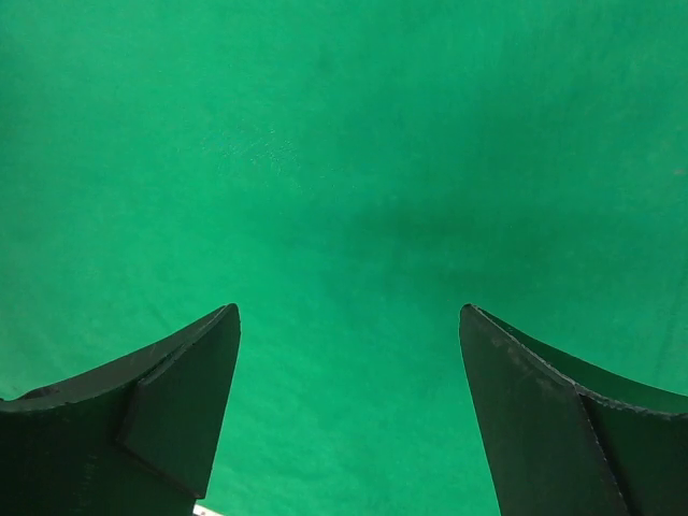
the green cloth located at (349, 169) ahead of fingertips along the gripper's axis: 3 inches
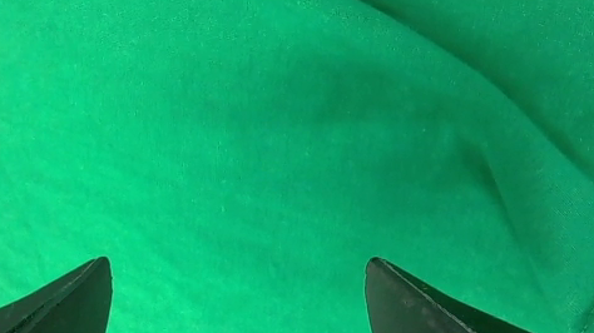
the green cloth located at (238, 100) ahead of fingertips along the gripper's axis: 3 inches
